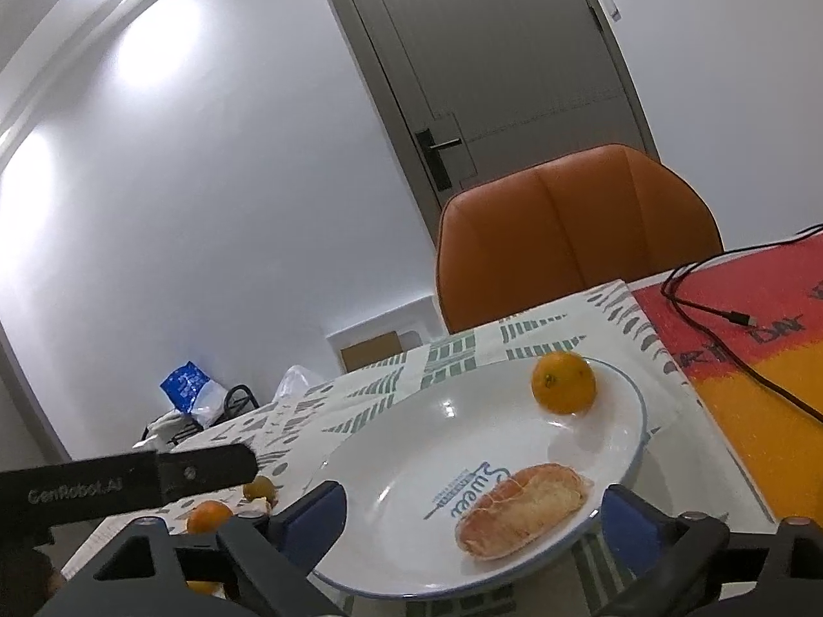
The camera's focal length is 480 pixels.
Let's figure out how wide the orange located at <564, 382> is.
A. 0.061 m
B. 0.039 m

B. 0.039 m

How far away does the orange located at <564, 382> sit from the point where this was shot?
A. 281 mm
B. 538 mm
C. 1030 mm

A. 281 mm

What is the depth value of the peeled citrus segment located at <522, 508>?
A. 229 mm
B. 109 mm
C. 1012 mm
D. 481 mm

A. 229 mm

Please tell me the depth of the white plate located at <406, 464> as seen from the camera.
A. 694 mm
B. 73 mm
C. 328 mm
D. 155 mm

C. 328 mm

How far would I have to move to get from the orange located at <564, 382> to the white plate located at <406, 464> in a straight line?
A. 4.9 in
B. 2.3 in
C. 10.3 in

A. 4.9 in

